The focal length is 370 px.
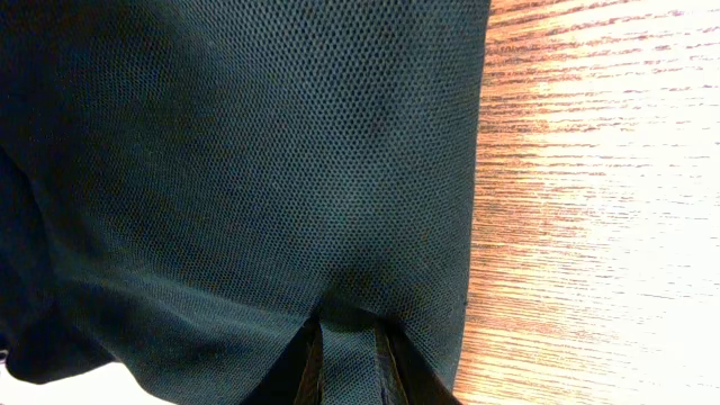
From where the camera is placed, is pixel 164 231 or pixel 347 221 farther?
pixel 164 231

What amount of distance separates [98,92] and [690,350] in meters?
0.185

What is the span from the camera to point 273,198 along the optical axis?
0.317ft

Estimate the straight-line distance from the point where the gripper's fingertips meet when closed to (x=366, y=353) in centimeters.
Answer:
1.4

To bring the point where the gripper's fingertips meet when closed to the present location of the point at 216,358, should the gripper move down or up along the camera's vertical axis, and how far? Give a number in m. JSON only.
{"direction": "down", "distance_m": 0.025}

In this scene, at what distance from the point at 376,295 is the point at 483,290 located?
0.118 feet

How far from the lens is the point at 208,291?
0.395 ft

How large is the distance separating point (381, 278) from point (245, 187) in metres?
0.044

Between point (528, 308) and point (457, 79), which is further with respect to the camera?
point (528, 308)

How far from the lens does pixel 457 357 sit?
0.114 m

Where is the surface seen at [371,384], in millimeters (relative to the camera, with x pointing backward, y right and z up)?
(-107, 4, -54)

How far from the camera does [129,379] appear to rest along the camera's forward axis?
0.197 metres

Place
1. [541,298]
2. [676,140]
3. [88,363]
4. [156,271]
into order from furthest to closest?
[88,363]
[156,271]
[541,298]
[676,140]

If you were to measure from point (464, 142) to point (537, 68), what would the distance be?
0.88 inches

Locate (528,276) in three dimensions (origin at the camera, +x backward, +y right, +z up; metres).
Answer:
(-0.105, 0.049, -0.022)

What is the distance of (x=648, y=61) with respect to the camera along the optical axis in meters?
0.075

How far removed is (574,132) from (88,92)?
0.443 feet

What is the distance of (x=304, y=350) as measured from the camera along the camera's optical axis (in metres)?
0.073

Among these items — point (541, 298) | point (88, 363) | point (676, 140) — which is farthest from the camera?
point (88, 363)

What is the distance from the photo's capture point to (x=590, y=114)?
0.269 feet

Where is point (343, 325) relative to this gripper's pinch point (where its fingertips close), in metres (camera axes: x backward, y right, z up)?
(-0.010, -0.004, -0.001)

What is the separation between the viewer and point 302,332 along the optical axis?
0.267 feet

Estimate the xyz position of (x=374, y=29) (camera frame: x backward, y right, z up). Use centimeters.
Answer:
(-7.4, 0.4, 3.5)

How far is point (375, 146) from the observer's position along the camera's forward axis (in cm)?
8.4

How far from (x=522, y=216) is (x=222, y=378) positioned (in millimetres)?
122

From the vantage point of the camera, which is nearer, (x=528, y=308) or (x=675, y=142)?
(x=675, y=142)

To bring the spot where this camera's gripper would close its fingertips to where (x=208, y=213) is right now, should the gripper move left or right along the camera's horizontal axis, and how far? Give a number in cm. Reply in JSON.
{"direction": "left", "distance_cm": 4.4}
